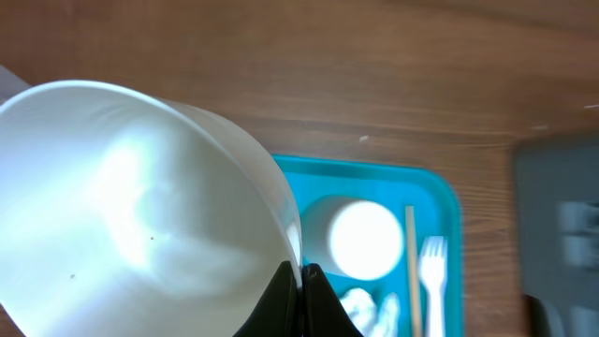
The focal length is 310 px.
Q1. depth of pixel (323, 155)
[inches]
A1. 12.5 in.

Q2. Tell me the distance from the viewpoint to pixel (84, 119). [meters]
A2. The camera is 0.106 m from pixel (84, 119).

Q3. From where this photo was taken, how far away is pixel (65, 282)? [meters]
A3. Close to 0.112 m.

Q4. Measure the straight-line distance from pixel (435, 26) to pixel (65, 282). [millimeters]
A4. The distance is about 414 mm.

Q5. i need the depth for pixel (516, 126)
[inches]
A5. That's 14.3 in.

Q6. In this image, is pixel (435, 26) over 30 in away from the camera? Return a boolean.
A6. false

